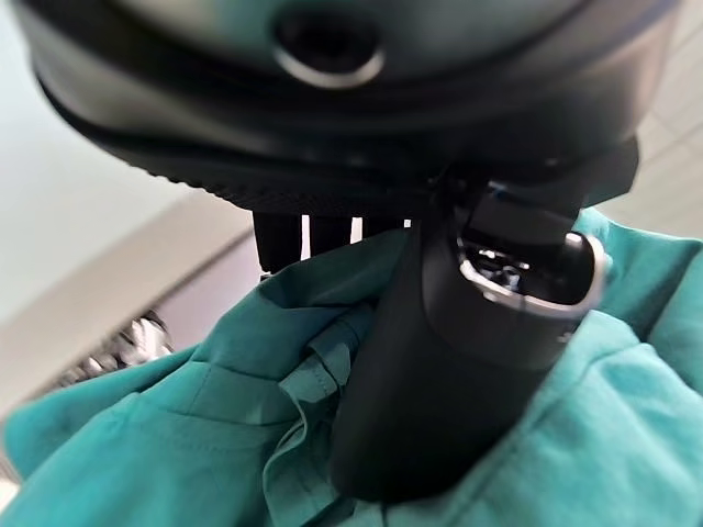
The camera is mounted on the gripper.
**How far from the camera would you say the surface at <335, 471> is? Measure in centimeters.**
7.6 centimeters

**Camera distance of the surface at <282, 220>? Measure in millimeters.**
124 millimeters

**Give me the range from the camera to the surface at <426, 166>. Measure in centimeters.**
6.0 centimeters

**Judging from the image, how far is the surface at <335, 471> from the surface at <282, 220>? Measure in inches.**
3.3 inches

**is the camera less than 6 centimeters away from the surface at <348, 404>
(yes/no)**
no

